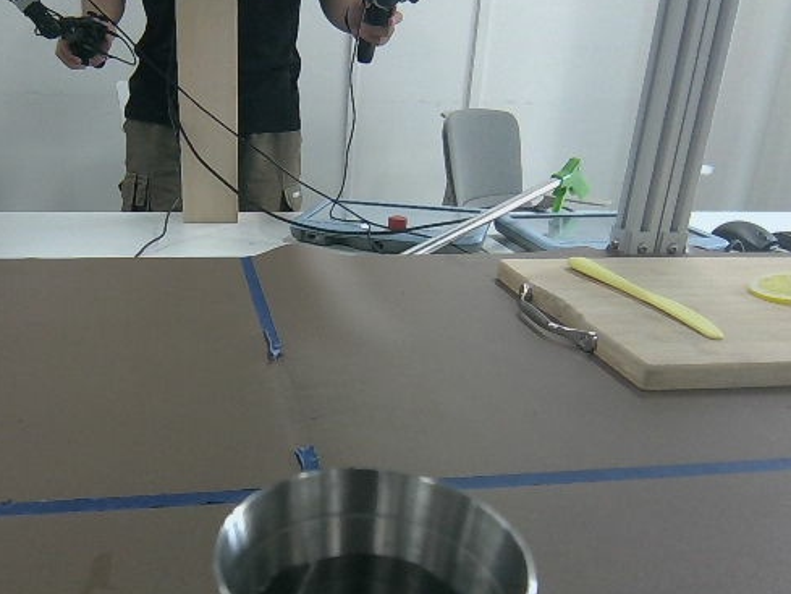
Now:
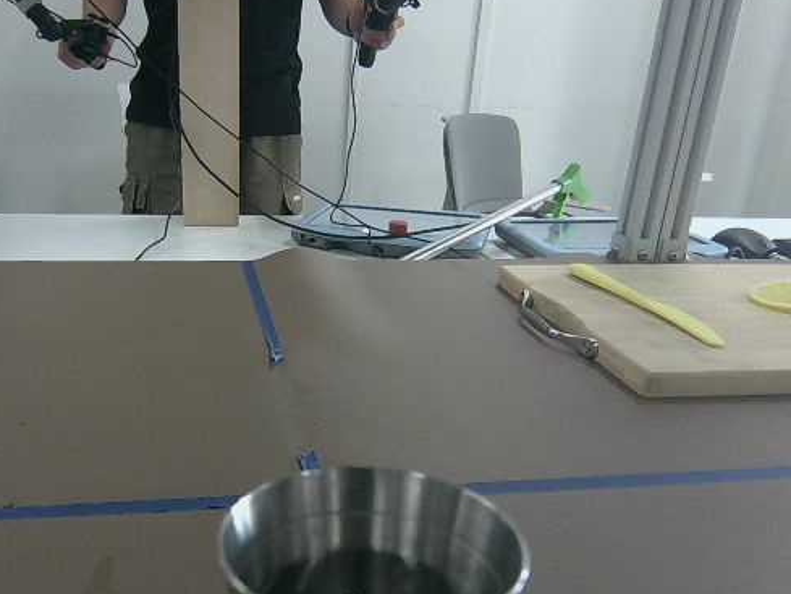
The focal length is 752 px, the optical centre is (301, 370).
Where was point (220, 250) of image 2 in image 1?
[220, 246]
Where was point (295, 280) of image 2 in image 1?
[294, 276]
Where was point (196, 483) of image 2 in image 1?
[194, 478]
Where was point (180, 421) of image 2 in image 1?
[178, 417]
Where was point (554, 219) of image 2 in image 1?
[553, 213]
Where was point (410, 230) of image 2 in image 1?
[409, 225]
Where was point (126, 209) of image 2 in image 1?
[126, 206]
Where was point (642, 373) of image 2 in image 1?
[642, 365]
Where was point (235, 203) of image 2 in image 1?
[234, 199]
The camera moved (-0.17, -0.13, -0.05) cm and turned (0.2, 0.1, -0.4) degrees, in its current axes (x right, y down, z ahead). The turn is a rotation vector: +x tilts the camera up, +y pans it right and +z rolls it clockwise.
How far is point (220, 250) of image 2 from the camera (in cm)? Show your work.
Same point in image 1: (220, 246)
Lens distortion: small
With the camera's turn undone = (220, 246) rotated by (-0.2, -0.1, 0.4) degrees = (220, 248)
Shift in y = 248 - 250 = -2 px, too small to triangulate
Depth ≈ 113.9 cm
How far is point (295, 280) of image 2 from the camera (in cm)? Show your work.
Same point in image 1: (294, 276)
Lens distortion: small
With the camera's turn undone = (294, 276) rotated by (-0.2, -0.1, 0.4) degrees = (293, 279)
Shift in x = 293 - 295 = -2 px, too small to triangulate
Depth ≈ 65.0 cm
